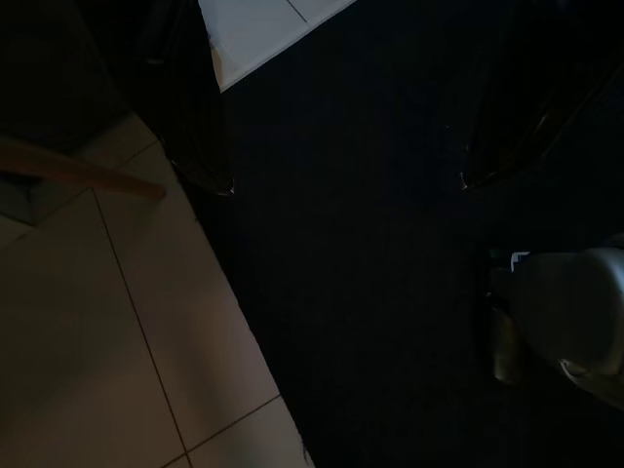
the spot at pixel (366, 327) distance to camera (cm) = 60.7
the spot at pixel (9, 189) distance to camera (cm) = 79.2
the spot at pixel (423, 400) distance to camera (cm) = 57.3
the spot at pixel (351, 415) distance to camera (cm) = 59.1
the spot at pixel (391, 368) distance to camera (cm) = 59.0
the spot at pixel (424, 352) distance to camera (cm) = 58.4
